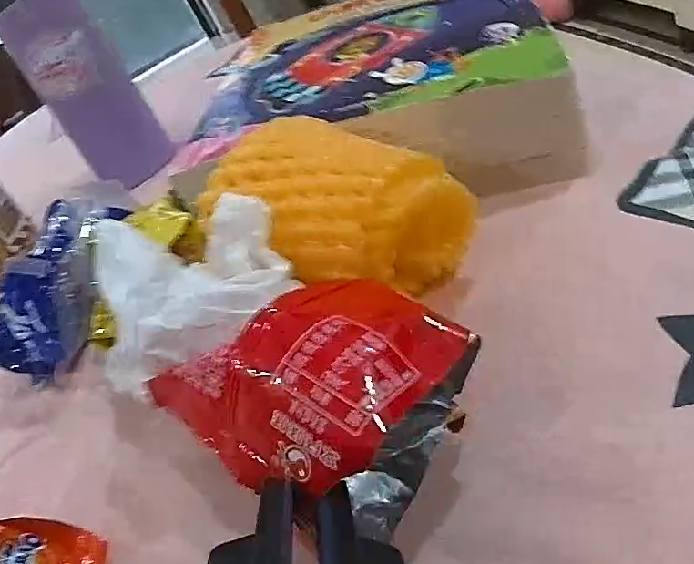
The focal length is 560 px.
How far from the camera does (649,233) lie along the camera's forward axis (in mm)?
167

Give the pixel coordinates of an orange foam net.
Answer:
[348,199]

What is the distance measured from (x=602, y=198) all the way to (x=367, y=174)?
0.09m

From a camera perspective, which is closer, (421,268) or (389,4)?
(421,268)

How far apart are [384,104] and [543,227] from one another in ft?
0.25

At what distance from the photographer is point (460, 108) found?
0.20 m

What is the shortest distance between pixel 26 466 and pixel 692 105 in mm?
339

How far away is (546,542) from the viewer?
0.372 feet

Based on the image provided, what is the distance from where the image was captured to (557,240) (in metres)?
0.18

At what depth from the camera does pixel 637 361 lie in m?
0.14

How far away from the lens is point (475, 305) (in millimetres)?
176

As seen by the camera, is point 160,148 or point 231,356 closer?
point 231,356

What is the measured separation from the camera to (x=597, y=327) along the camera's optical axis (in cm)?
15.2

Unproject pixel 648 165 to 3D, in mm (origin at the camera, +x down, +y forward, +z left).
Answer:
(-47, 190, -115)

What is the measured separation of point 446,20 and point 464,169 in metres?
0.10

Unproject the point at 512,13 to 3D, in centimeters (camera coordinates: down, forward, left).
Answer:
(-12.9, 23.8, -8.0)

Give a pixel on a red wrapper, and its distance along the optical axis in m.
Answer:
(321,381), 0.114 m

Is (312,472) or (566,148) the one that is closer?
(312,472)

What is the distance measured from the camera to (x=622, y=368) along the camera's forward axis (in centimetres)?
13.9
